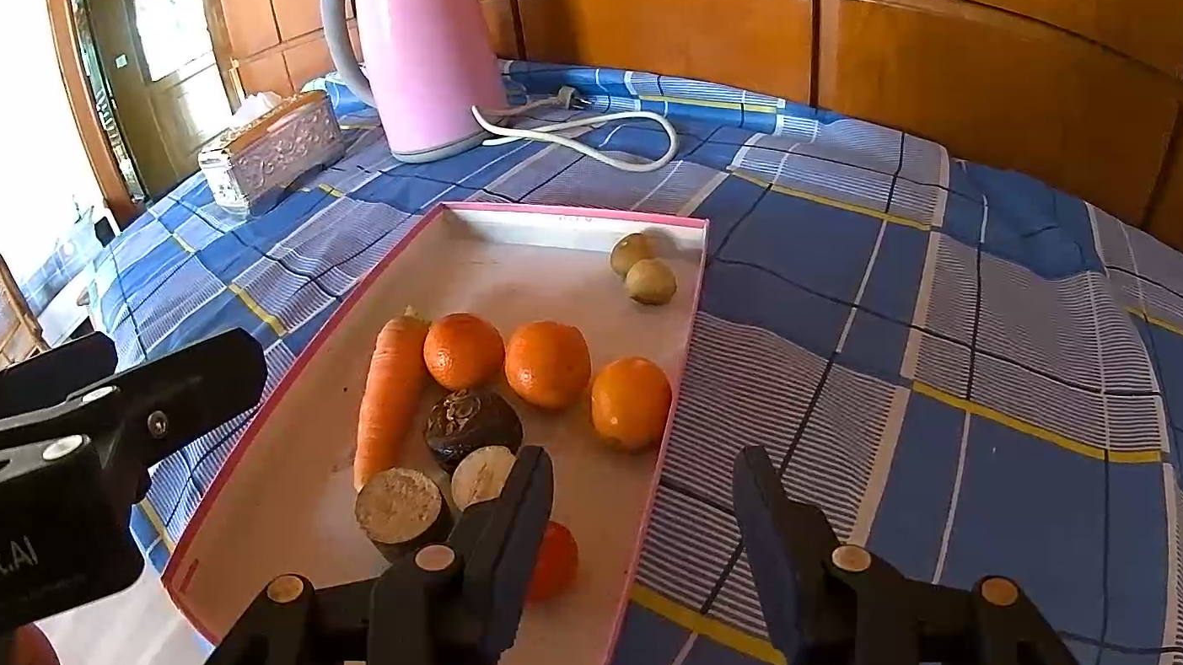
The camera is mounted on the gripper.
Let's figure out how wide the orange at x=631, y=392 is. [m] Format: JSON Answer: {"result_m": 0.032}
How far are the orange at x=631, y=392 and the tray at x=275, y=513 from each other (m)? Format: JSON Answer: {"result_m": 0.182}
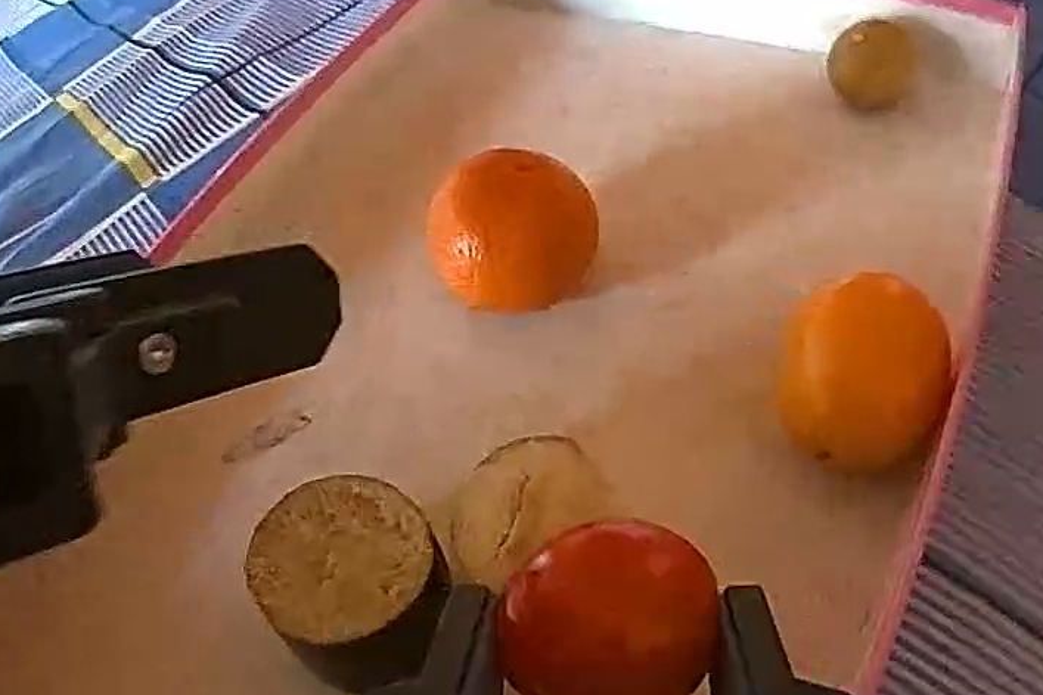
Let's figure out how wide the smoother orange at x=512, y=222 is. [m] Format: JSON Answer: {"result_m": 0.039}
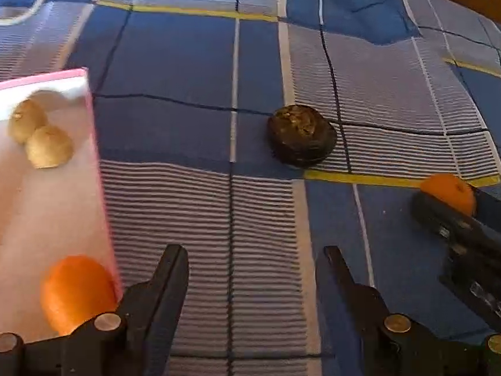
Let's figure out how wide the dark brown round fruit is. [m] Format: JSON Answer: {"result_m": 0.042}
